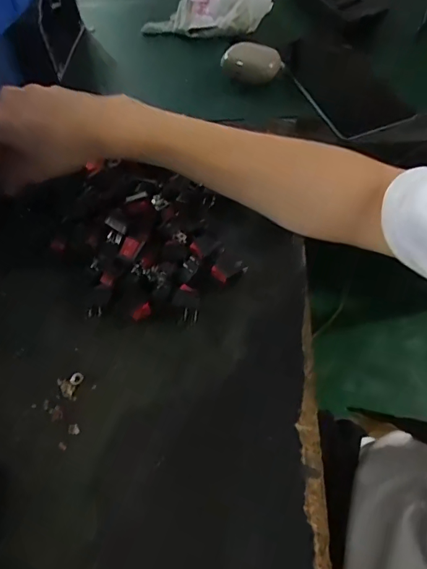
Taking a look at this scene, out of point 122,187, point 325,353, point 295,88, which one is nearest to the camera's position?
point 122,187

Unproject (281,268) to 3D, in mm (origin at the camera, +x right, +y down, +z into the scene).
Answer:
(50, -12, 335)

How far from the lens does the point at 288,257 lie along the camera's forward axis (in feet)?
1.12

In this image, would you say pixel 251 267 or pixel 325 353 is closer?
pixel 251 267

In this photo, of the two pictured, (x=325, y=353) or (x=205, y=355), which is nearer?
(x=205, y=355)

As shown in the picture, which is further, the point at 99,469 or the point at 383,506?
the point at 383,506

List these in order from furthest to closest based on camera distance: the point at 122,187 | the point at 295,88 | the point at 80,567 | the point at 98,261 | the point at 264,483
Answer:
the point at 295,88
the point at 122,187
the point at 98,261
the point at 264,483
the point at 80,567

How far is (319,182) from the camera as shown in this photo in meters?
0.34

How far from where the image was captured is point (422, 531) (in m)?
0.32

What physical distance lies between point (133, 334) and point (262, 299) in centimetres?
9.4

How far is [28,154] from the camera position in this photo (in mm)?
316

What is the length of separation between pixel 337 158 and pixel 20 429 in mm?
294

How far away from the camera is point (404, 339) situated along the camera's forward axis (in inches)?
43.80

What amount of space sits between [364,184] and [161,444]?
0.24 meters

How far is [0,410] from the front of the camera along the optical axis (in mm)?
295

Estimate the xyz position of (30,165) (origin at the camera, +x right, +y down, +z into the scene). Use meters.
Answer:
(-0.132, -0.086, 0.322)

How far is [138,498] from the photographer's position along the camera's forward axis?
0.26 meters

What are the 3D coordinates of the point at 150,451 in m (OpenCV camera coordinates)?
(-0.039, 0.103, 0.273)

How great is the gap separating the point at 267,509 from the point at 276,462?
0.088ft

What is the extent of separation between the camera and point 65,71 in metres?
0.49

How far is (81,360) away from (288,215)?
188 mm

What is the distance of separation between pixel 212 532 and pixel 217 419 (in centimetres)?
6.2

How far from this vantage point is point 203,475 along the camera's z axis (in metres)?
0.27
